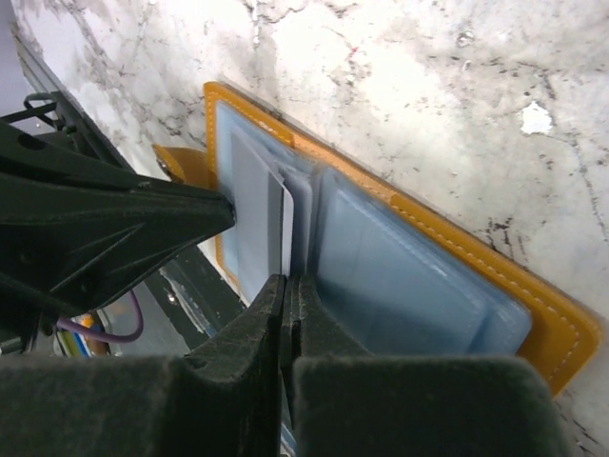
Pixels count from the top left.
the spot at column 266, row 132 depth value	15.0 centimetres
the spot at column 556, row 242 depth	8.7 centimetres
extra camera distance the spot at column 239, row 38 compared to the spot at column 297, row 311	4.9 centimetres
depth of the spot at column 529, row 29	7.8 centimetres
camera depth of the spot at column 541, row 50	7.7 centimetres
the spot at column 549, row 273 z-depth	9.0 centimetres
